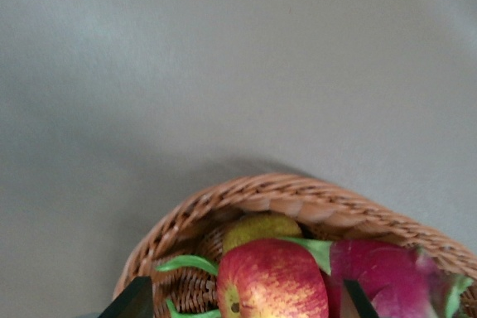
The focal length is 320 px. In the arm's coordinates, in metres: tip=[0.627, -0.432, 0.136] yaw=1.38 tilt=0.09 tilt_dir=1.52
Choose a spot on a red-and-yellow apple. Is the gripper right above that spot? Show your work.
Red-and-yellow apple: at (273, 298)
Where the gripper would land: (247, 290)
Error right in the picture ≈ 0.014 m
Error up in the picture ≈ -0.004 m
Picture right, in the arm's axes = (cos(yaw), sin(yaw)) = (cos(1.38), sin(1.38)) = (0.190, 0.982)
Picture up, in the arm's axes = (-sin(yaw), cos(yaw)) = (-0.982, 0.190)
Move = error right · picture right + error up · picture up = 0.014 · (0.190, 0.982) + (-0.004) · (-0.982, 0.190) = (0.007, 0.013) m
Goal = tip + move = (0.627, -0.432) + (0.007, 0.013) = (0.634, -0.419) m
Distance to move = √(0.007² + 0.013²) = 0.015 m
Lined up (within 0.02 m)? 0.015 < 0.02, so yes
